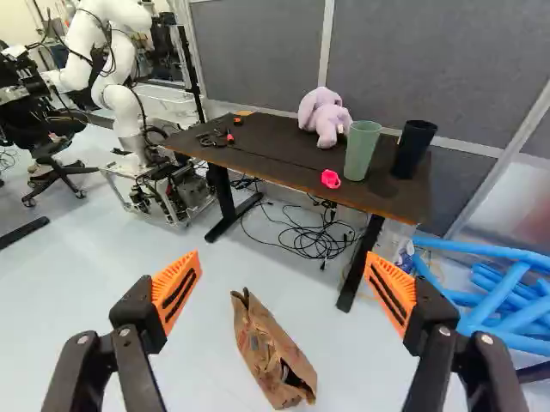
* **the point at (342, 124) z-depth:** 33.5 in
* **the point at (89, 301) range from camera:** 40.5 in
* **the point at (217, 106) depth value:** 56.0 in
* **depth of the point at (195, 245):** 51.9 in
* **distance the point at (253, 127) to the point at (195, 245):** 31.8 in
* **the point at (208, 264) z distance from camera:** 47.3 in
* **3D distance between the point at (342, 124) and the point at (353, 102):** 10.8 in
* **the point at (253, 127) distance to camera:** 41.8 in
